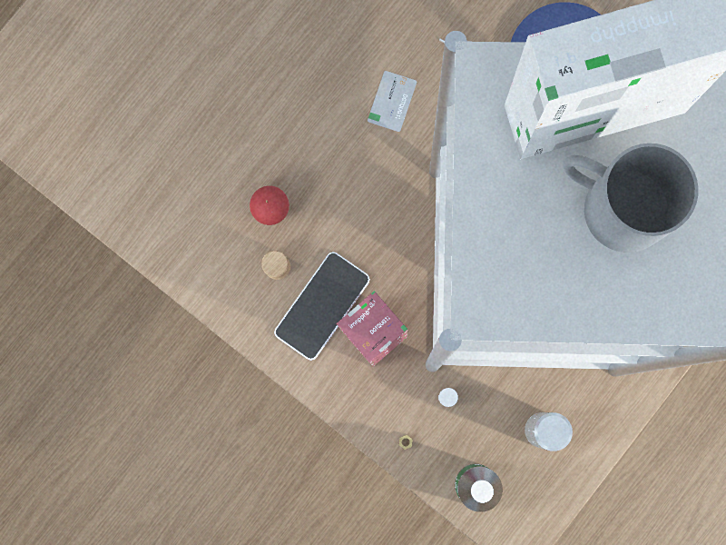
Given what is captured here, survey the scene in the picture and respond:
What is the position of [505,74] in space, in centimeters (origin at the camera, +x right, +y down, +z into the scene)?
(14.2, -19.6, 116.6)

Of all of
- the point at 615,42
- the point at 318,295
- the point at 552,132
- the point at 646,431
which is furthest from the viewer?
the point at 646,431

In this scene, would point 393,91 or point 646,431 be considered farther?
point 646,431

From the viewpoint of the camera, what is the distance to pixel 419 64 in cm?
183.5

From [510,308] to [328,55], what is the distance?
82.0 cm

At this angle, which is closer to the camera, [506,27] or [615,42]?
[615,42]

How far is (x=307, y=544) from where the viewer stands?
2.47m

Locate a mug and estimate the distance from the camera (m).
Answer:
(636, 195), 1.144 m

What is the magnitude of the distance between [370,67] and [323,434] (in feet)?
3.08

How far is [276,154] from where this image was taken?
1.83 meters

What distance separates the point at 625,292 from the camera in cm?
113.8

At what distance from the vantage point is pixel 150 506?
97.99 inches

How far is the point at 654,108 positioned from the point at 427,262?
74.2 centimetres

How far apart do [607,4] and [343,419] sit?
0.76 meters

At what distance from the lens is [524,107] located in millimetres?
1050

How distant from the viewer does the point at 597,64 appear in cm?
93.8

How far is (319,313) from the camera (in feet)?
5.86

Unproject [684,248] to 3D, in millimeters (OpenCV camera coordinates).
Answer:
(313, -23, 1141)
